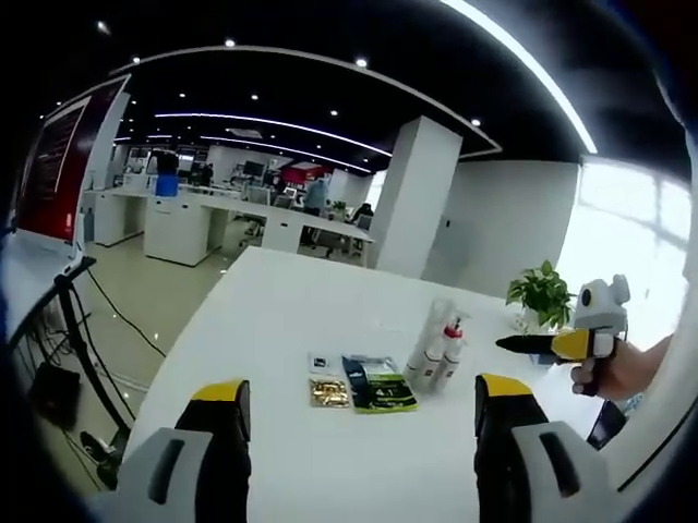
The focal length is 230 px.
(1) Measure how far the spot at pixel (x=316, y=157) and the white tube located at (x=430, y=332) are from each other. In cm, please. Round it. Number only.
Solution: 560
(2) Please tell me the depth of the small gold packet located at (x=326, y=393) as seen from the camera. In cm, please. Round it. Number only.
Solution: 35
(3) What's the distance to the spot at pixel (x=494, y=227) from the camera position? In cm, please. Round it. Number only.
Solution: 272
